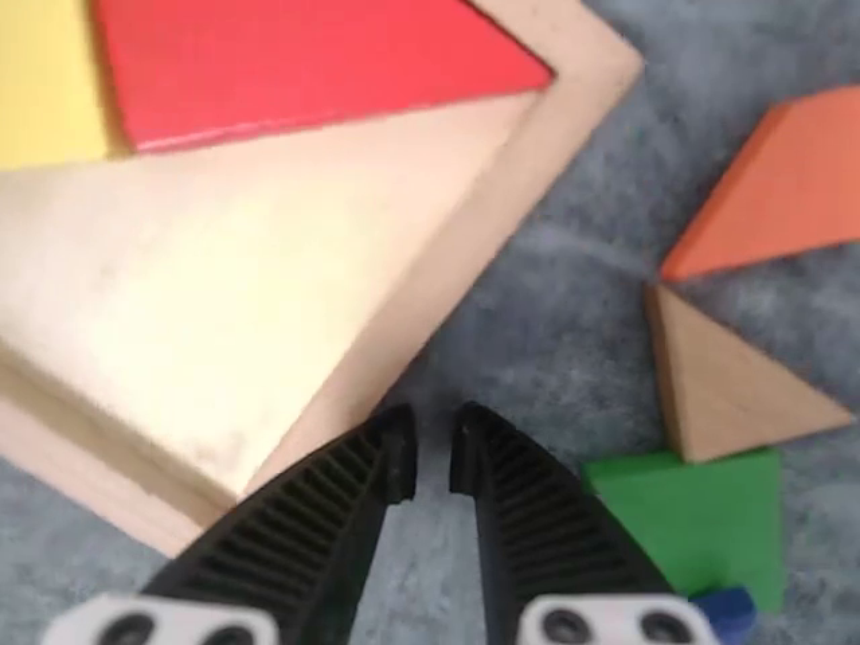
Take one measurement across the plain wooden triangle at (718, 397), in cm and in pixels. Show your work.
True size: about 2.5 cm
Edges: (680, 454), (753, 347)
Size in pixels = sqrt((753 - 680)^2 + (454 - 347)^2) = 130 px
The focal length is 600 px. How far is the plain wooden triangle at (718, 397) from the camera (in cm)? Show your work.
Distance from the camera = focal length * true size / size in pixels = 600 * 2.5 / 130 = 11.5 cm
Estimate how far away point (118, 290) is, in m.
0.123
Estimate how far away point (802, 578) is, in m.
0.135
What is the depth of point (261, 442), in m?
0.129
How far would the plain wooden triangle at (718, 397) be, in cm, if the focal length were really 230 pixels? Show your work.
Distance from the camera = focal length * true size / size in pixels = 230 * 2.5 / 130 = 4.4 cm
